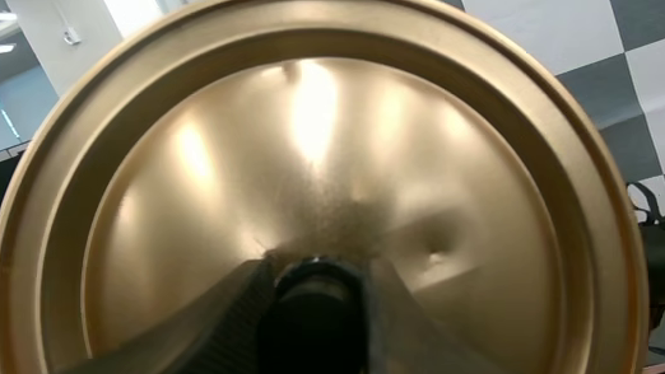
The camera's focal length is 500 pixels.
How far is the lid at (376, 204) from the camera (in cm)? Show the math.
Real size ≈ 17.9 cm
Opposite edges: (17, 169), (636, 231)
Size in the image = √((636 − 17)² + (231 − 169)²) = 622 px
Distance from the camera = focal length × real size / size in the image = 500 × 17.9 / 622 = 14.4 cm
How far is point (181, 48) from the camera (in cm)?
14.7
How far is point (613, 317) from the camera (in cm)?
14.1
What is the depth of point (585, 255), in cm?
14.3
